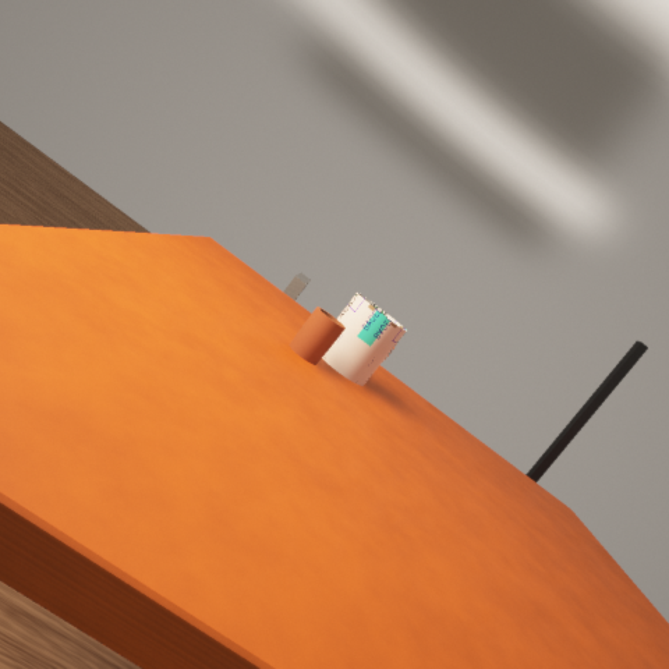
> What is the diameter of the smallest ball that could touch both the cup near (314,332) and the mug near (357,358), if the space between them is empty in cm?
4.5 cm
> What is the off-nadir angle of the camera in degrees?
82°
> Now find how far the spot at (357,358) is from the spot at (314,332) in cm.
10.7 cm
